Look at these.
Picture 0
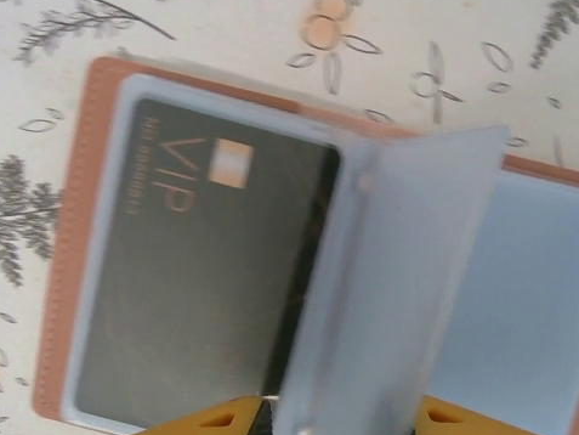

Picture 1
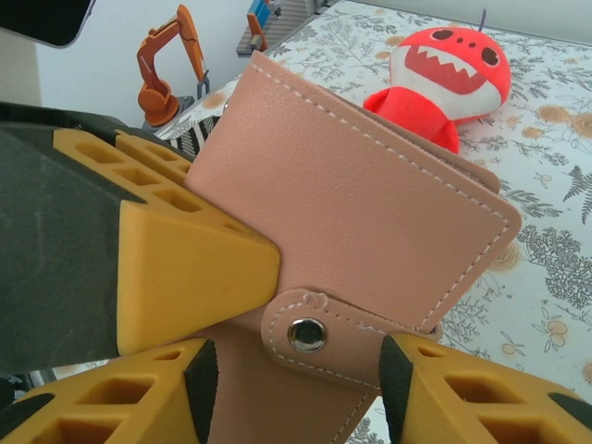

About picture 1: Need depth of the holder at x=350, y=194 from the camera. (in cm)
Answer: Approximately 8.5 cm.
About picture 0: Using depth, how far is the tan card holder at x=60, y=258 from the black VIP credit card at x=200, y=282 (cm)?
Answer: Approximately 4.3 cm.
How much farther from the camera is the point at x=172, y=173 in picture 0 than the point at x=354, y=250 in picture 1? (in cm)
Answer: 3.7 cm.
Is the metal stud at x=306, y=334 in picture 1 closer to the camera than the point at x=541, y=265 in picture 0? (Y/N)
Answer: Y.
